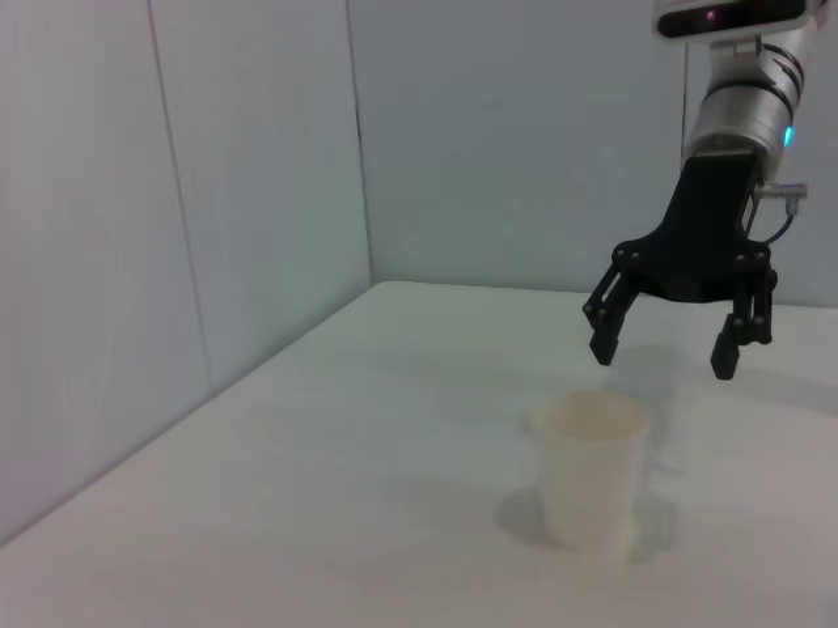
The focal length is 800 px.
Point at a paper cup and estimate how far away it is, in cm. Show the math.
Location: (589, 478)
Opposite edges: (577, 551), (593, 391)
Size in the image = √((593 − 577)² + (551 − 391)²) = 161 px
Actual size ≈ 10.0 cm
Distance = focal length × actual size ÷ size in the image = 800 × 10.0 ÷ 161 = 49.7 cm
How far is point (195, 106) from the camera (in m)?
0.676
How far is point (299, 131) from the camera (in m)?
0.847
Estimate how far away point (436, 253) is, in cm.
102.1
